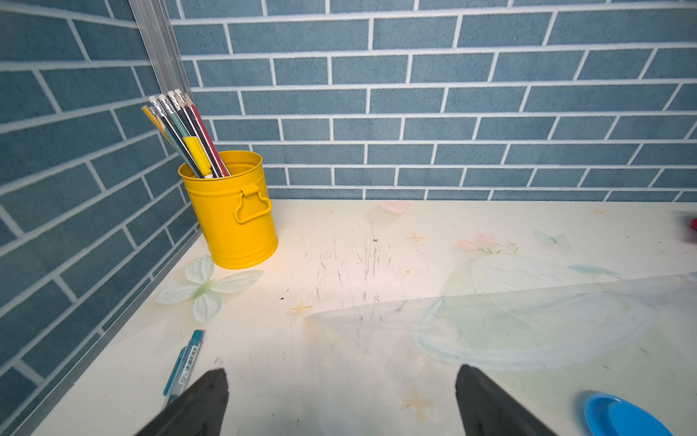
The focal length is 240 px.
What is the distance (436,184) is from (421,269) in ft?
0.74

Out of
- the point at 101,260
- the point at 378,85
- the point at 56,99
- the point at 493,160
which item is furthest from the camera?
the point at 493,160

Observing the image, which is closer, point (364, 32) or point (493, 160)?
point (364, 32)

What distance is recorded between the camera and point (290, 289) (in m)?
0.30

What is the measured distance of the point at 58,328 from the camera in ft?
0.85

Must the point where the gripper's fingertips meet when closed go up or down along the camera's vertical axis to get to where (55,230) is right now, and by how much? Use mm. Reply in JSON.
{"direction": "up", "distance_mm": 45}

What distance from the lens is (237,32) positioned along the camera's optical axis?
385 millimetres

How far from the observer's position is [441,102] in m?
0.42

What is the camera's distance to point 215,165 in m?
0.29

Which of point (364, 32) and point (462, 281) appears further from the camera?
point (364, 32)

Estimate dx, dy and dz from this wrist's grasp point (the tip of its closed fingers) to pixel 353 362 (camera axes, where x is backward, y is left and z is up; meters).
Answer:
(-0.135, -0.009, -0.072)

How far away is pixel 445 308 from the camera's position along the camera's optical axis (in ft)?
0.91

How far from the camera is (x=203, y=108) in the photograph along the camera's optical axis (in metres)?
0.45

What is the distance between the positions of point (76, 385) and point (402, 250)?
37.2 cm

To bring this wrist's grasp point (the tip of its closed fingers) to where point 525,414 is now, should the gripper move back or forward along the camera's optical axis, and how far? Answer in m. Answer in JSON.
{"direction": "back", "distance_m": 0.027}

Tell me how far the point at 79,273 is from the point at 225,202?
180 mm

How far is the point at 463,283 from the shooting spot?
306 millimetres

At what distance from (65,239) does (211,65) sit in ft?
1.03

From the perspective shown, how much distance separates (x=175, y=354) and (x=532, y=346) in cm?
35.3

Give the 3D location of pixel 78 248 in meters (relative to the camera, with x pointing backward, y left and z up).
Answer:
(-0.277, 0.304, -0.026)

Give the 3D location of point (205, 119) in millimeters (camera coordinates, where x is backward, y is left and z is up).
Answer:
(-458, 262, 184)

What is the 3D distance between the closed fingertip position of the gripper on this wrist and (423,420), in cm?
15.1

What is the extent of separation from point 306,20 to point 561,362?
0.51 meters

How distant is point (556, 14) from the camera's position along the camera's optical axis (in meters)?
0.35

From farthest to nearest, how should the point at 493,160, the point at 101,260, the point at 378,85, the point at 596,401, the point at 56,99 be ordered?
the point at 493,160
the point at 378,85
the point at 101,260
the point at 56,99
the point at 596,401

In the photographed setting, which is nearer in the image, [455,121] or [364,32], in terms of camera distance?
[364,32]

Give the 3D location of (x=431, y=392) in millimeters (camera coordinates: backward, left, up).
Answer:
(-210, -75, -136)
